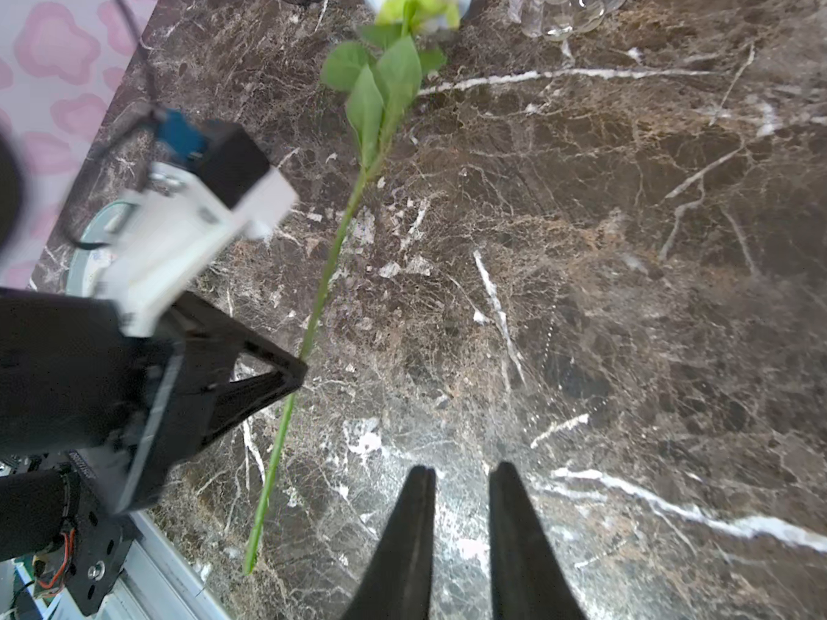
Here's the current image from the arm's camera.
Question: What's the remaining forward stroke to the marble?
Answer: approx. 13.5 cm

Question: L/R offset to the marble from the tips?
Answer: 12.9 cm to the right

